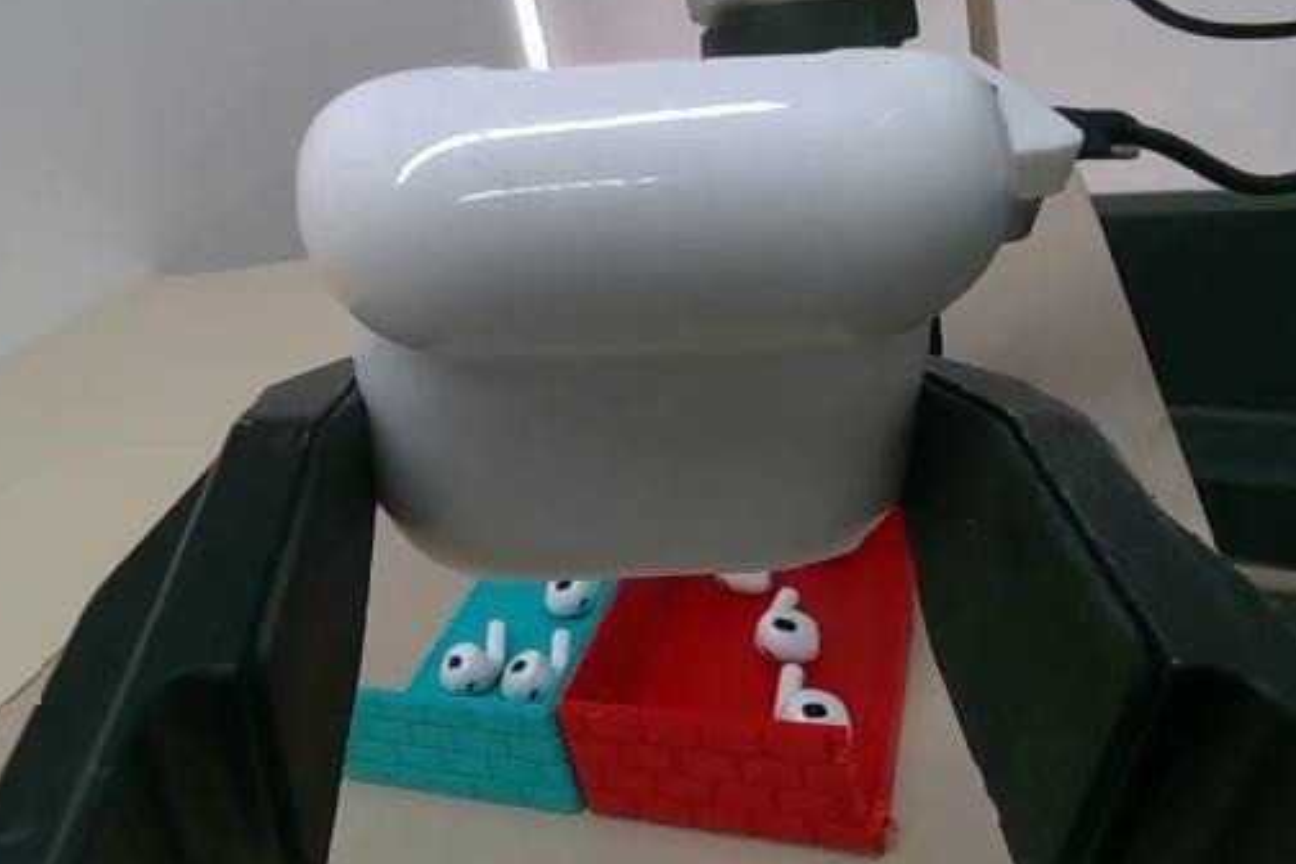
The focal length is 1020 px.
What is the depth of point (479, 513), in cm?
9.1
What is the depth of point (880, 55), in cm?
7.6
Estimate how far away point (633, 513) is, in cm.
9.2
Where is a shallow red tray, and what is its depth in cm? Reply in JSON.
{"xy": [675, 739], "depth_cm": 22.3}
